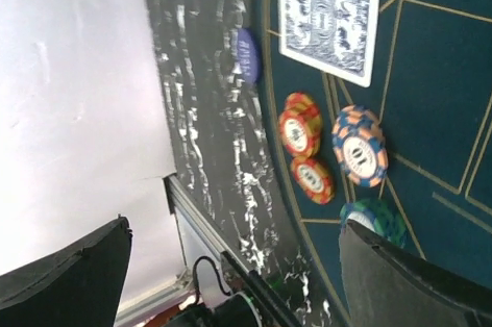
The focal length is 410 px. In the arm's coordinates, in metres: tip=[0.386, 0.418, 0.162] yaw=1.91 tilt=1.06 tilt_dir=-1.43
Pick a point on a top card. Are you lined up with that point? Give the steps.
Top card: pixel (327, 5)
Spot straight below the gripper: (466, 129)
Offset right in the picture ~ -0.108 m
Offset up in the picture ~ 0.031 m
Picture right, in the arm's axes = (cos(yaw), sin(yaw)) = (cos(1.91), sin(1.91)) = (-0.333, 0.943)
Picture up, in the arm's axes = (-sin(yaw), cos(yaw)) = (-0.943, -0.333)
Move = offset right * picture right + offset up * picture up = -0.108 * (-0.333, 0.943) + 0.031 * (-0.943, -0.333) = (0.007, -0.112) m
Goal = tip + move = (0.386, 0.418) + (0.007, -0.112) = (0.393, 0.306) m
Distance to move = sqrt(0.007**2 + (-0.112)**2) = 0.112 m
Lined up (within 0.02 m)? 0.112 >= 0.02, so no
